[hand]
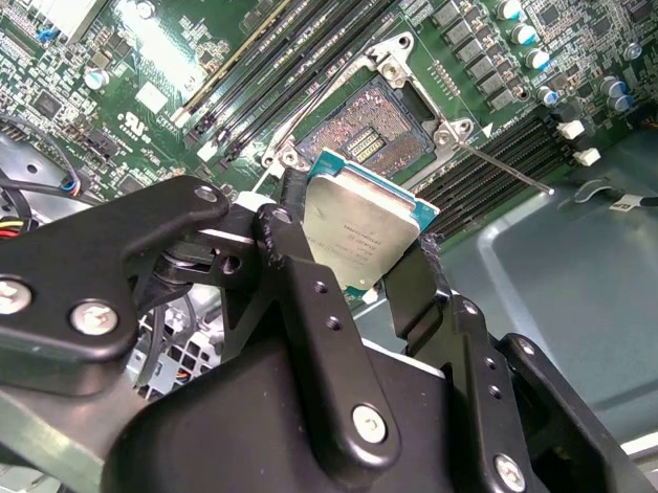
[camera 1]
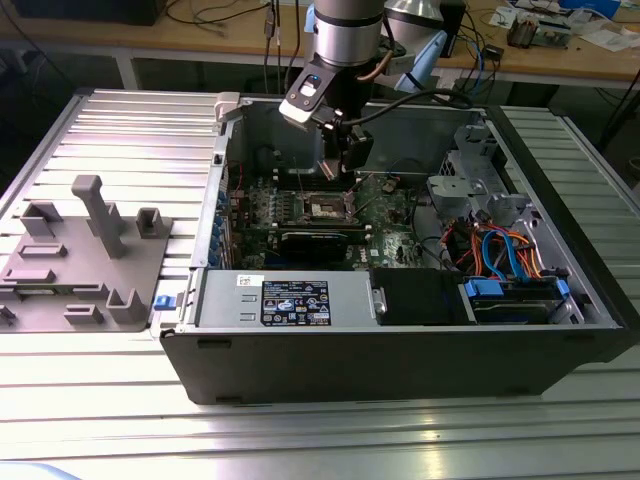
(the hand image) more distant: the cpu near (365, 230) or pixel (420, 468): The cpu near (365, 230)
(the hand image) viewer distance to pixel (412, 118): 0.22 meters
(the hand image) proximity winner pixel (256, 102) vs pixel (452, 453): Pixel (452, 453)
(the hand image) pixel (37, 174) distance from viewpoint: 0.26 meters
